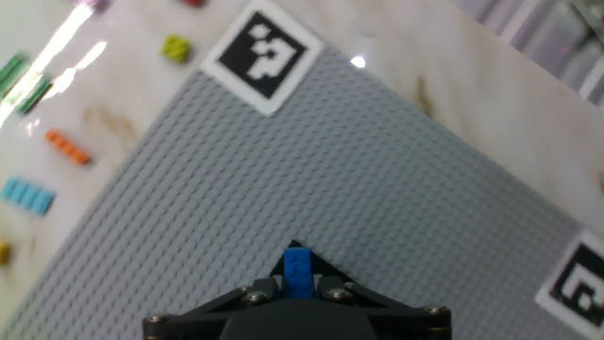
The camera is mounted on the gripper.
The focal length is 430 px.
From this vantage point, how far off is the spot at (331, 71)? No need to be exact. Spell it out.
thirty-three centimetres
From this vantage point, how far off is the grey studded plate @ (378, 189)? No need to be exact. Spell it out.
thirty-two centimetres
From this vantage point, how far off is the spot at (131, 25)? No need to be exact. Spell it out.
thirty-one centimetres
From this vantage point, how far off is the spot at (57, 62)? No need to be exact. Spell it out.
thirty-one centimetres
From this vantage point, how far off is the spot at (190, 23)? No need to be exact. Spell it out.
thirty-two centimetres
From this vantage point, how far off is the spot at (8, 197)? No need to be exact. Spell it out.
thirty centimetres
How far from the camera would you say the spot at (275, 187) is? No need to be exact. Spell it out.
thirty-two centimetres
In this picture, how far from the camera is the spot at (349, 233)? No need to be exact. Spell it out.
thirty-two centimetres
